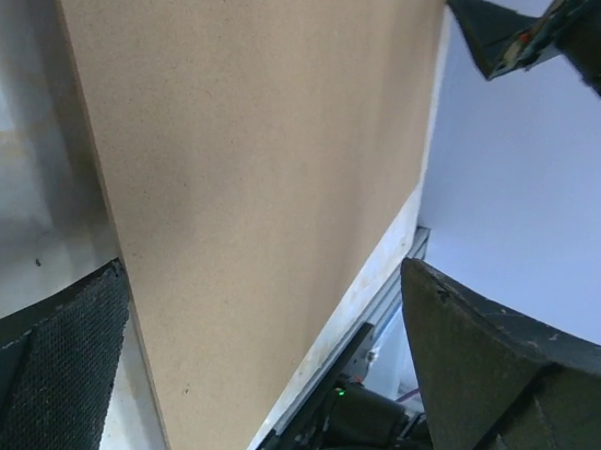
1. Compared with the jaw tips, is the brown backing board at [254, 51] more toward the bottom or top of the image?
Top.
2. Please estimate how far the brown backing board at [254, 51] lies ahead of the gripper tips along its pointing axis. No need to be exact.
Approx. 10 cm.
